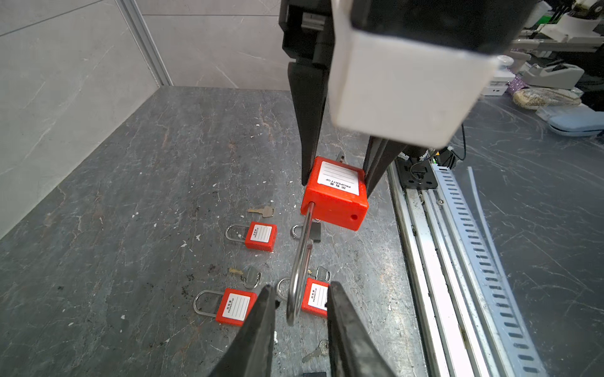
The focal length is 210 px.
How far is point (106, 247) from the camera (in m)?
0.363
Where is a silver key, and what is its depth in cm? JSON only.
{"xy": [321, 350], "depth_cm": 26.9}
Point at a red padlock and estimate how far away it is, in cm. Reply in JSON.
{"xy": [336, 190], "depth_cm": 12.9}
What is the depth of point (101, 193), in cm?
43.7
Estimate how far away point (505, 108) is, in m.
0.598
